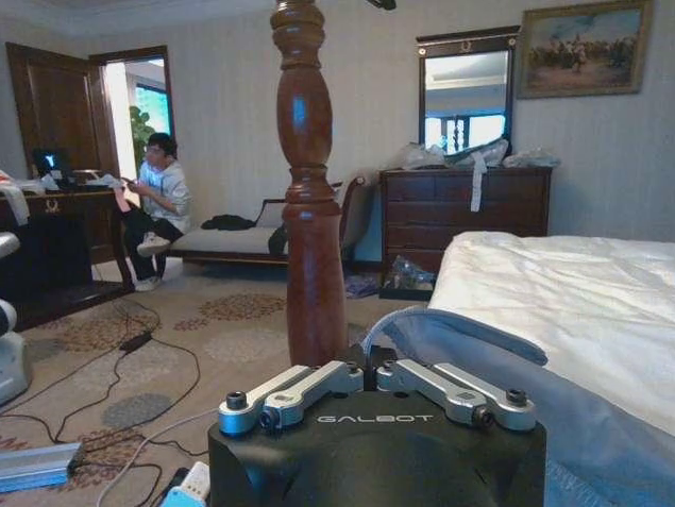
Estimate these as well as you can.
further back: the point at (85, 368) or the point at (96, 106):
The point at (96, 106).
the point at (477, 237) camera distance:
1.50 meters.
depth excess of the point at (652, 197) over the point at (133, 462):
1.75 meters.
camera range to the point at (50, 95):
3.86 meters.
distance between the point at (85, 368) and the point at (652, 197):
3.79 meters.
